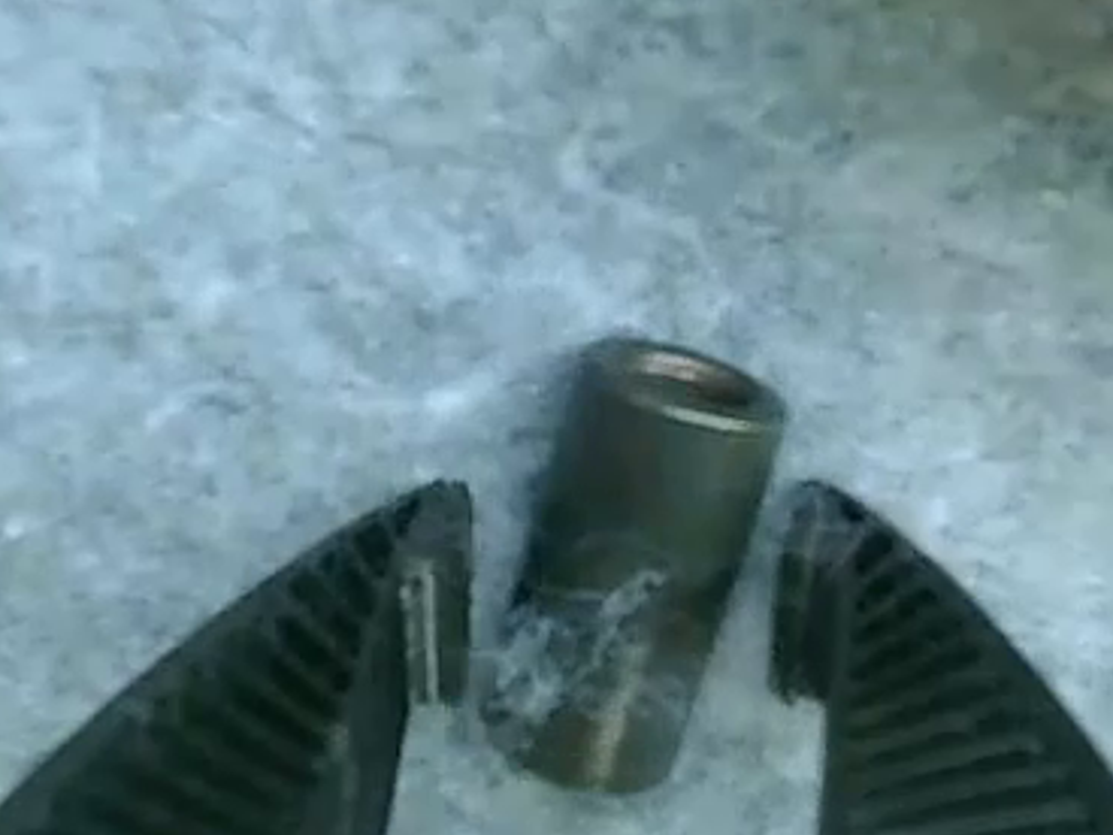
What does the sleeve @ <639, 497> measure across? Answer in centimeters. Leave out the unit.
1.7

The sleeve @ <639, 497>, length end to end? Answer in centimeters. Leave out the unit.
3.7

Depth to the sleeve @ <639, 497>, please. Answer in centimeters. Leave out the unit.
10.8

